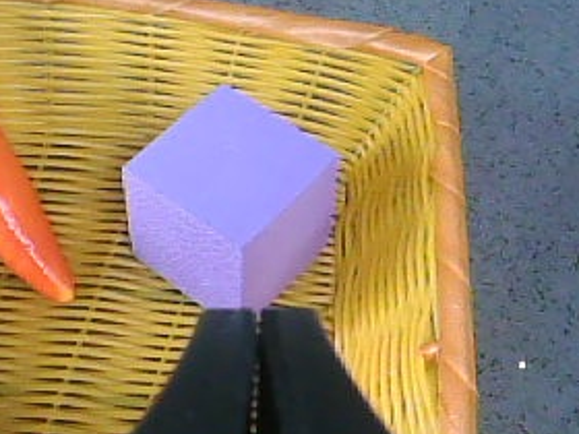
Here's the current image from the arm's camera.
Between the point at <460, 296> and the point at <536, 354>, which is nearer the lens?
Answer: the point at <460, 296>
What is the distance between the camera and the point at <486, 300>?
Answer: 44.8 centimetres
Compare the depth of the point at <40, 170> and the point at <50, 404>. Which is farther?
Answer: the point at <40, 170>
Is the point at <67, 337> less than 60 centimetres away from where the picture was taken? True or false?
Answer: true
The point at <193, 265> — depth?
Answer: 39.5 centimetres
